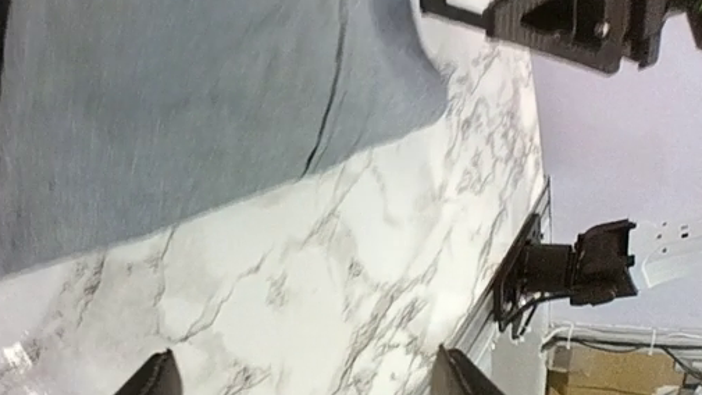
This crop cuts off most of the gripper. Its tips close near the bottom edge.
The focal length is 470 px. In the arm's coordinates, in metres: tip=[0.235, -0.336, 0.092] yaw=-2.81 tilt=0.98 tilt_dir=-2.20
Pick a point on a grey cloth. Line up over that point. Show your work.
Grey cloth: at (189, 39)
Spot straight below the gripper: (124, 304)
Offset right in the picture ≈ 0.027 m
Offset up in the picture ≈ 0.093 m
Picture right, in the arm's axes = (cos(yaw), sin(yaw)) = (cos(-2.81), sin(-2.81)) = (-0.946, -0.326)
Picture up, in the arm's axes = (-sin(yaw), cos(yaw)) = (0.326, -0.946)
Move = offset right × picture right + offset up × picture up = 0.027 × (-0.946, -0.326) + 0.093 × (0.326, -0.946) = (0.005, -0.097) m
Goal = tip + move = (0.235, -0.336) + (0.005, -0.097) = (0.240, -0.433) m
Length of the move = √(0.005² + (-0.097)²) = 0.097 m
Lined up before moving (within 0.02 m)? 0.097 ≥ 0.02, so no
